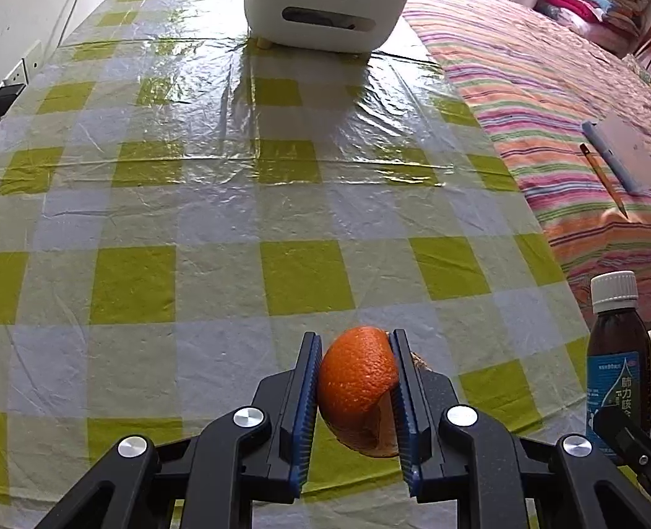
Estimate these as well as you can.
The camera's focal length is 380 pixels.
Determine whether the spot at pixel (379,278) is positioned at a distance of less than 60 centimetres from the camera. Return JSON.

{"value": true}

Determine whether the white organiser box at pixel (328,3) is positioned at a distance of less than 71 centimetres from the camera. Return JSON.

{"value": true}

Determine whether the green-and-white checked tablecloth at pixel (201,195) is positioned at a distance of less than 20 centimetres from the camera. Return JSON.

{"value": false}

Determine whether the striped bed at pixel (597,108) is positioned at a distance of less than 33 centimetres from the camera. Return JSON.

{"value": false}

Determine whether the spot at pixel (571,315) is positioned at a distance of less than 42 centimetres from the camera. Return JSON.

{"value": true}

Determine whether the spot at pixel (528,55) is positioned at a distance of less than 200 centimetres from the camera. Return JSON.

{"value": true}

